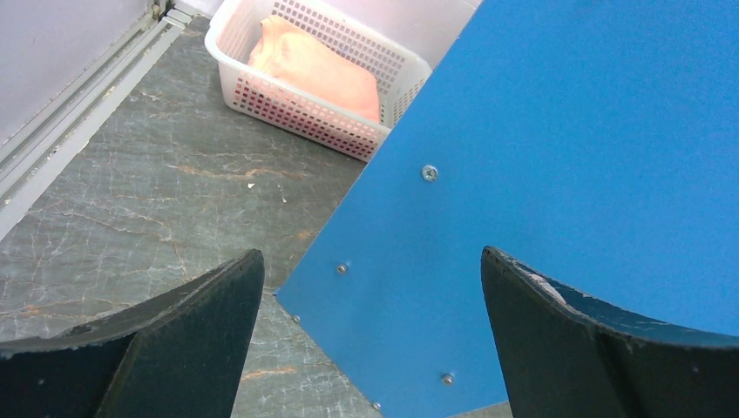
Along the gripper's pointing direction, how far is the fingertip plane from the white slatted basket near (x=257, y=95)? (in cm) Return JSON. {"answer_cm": 37.1}
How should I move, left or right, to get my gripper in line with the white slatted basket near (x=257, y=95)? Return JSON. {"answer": "left"}
